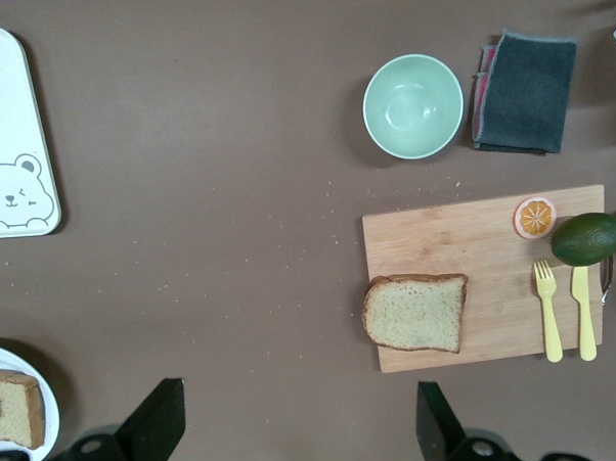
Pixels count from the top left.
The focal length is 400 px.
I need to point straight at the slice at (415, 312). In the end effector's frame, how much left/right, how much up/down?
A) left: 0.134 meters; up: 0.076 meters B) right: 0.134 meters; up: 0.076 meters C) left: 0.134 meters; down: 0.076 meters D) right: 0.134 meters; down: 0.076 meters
D) right: 0.134 meters; down: 0.076 meters

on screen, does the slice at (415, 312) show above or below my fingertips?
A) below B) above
B) above

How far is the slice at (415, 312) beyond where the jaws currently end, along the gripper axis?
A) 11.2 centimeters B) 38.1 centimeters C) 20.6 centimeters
B) 38.1 centimeters

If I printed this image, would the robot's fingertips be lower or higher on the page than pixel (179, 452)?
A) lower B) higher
B) higher

